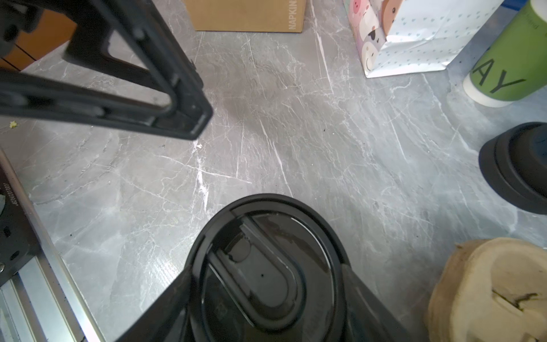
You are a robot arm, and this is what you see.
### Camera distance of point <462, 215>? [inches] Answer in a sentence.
Point <462, 215> has a depth from the camera of 8.1 inches.

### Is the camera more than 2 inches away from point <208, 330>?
yes

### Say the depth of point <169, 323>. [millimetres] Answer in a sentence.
The camera sees point <169, 323> at a depth of 73 millimetres.

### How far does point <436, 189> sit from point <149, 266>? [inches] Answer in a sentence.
A straight line from point <149, 266> to point <436, 189> would be 13.1 inches long.

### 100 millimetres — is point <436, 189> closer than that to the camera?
no

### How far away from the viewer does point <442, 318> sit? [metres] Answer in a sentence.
Point <442, 318> lies at roughly 0.132 metres from the camera.

